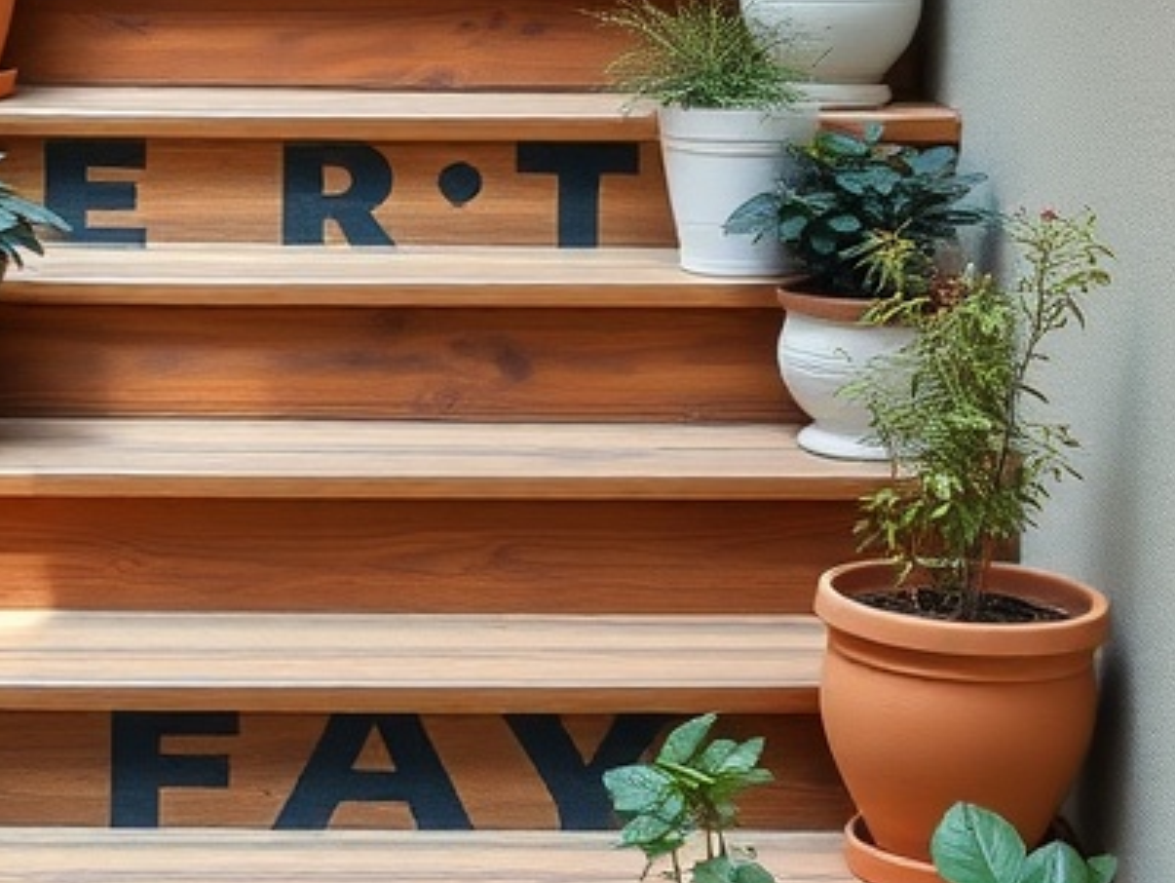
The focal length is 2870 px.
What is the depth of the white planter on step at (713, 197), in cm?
296.3
